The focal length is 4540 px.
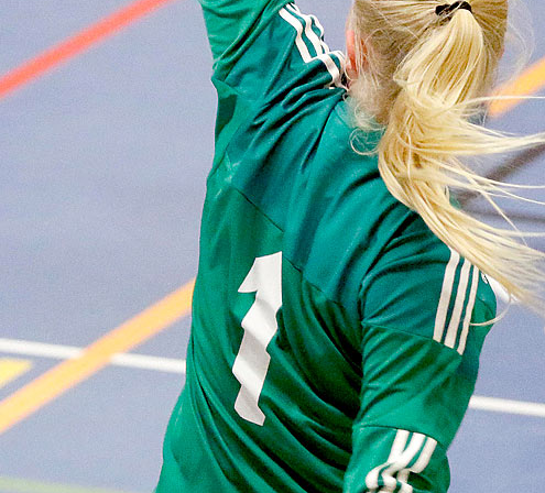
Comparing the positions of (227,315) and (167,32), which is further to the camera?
(167,32)

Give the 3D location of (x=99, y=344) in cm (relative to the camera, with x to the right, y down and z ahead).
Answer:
(-41, 23, 1079)

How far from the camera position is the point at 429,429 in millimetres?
5086

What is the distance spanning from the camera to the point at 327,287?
17.7 feet

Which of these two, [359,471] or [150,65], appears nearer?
[359,471]

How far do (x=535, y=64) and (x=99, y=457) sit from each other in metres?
3.99

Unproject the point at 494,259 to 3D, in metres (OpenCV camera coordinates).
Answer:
(0.25, 0.01, 5.17)

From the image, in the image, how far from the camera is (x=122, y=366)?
10.6m

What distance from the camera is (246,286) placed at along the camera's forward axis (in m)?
5.63

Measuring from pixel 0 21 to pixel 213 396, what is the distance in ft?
27.2

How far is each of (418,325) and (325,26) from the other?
335 inches

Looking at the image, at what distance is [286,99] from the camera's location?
18.6 ft

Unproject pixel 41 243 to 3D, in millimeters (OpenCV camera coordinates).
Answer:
(-592, -7, 11627)

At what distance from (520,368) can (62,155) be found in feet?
7.26

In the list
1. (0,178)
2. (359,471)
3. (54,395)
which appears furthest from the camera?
(0,178)

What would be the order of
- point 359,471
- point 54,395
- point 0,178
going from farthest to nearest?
point 0,178
point 54,395
point 359,471

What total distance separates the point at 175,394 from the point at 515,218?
194 cm

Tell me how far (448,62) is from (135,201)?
22.3ft

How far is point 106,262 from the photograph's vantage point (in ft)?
37.8

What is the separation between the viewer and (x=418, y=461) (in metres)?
5.04

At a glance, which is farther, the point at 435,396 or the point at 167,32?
the point at 167,32

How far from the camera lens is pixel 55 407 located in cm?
1021

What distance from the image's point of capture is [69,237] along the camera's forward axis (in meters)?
11.7
